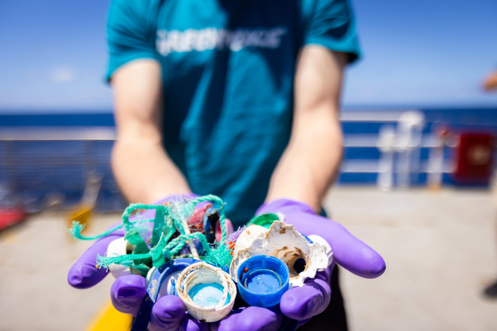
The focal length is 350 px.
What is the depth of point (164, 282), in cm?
20.7
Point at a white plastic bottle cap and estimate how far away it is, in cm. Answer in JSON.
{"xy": [209, 288], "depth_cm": 20.7}
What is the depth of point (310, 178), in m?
0.326
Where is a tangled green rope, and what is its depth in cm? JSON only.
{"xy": [161, 236], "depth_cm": 22.2}
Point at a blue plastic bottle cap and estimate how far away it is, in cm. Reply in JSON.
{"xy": [263, 280], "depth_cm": 20.7}
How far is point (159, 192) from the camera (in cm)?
31.2
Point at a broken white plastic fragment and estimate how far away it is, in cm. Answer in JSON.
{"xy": [280, 249], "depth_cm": 22.2}
